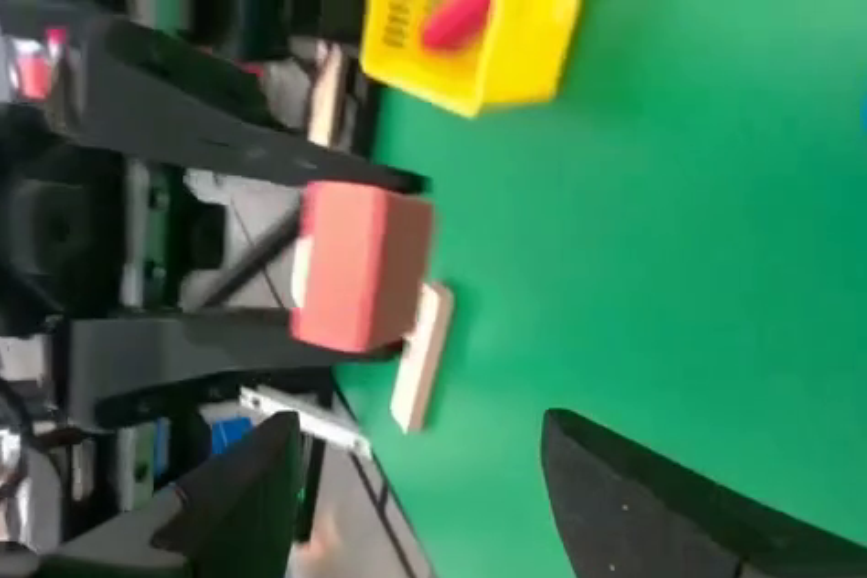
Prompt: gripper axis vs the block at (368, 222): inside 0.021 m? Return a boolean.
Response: false

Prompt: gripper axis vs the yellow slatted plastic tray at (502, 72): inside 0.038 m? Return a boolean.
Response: false

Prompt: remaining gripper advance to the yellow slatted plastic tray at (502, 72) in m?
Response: 0.219 m

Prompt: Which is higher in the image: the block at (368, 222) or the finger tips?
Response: the block at (368, 222)

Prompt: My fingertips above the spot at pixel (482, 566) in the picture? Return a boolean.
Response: true

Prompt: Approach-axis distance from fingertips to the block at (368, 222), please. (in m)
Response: 0.009 m

